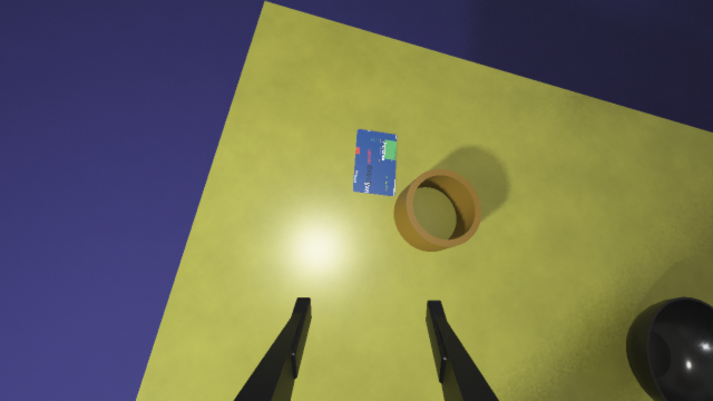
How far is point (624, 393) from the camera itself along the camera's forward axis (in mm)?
431

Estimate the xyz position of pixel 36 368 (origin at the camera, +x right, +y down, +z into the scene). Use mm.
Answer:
(-936, 490, 1019)

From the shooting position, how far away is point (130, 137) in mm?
1240

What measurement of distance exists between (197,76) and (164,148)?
1.045 ft

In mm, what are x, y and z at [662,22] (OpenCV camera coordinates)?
(1709, -993, 1947)

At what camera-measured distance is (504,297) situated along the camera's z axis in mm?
434

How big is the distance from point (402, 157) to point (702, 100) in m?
2.298

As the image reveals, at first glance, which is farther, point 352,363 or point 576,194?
point 576,194

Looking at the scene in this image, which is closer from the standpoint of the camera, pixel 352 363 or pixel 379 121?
pixel 352 363

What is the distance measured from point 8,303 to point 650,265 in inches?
61.98

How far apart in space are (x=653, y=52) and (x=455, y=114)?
211.2 centimetres

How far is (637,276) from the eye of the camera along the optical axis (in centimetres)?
47.9

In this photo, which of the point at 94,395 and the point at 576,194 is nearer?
the point at 576,194

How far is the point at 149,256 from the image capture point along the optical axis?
1152mm

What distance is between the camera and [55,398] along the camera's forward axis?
39.72 inches

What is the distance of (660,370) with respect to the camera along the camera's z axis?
44.4cm

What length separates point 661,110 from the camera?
5.803ft
